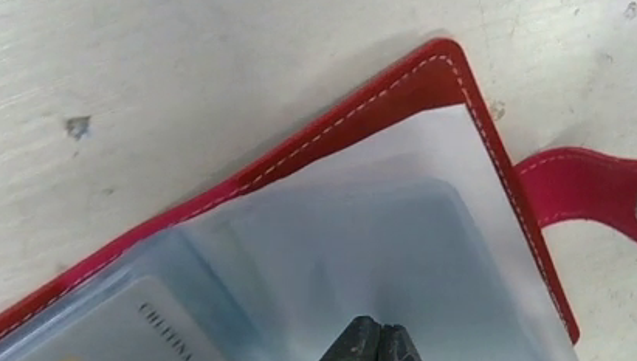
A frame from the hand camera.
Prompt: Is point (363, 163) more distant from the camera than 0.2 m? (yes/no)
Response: No

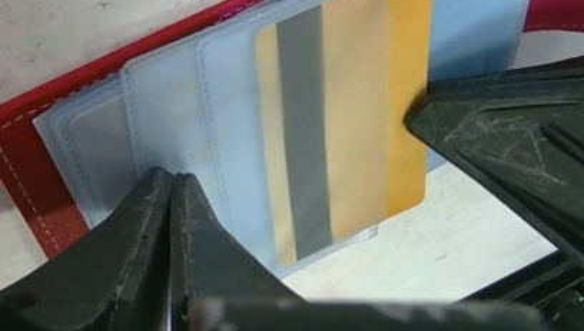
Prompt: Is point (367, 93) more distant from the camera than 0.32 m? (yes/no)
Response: No

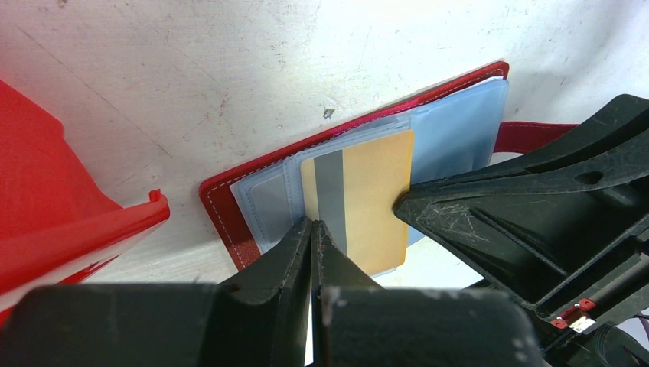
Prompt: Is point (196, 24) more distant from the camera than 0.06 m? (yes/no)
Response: Yes

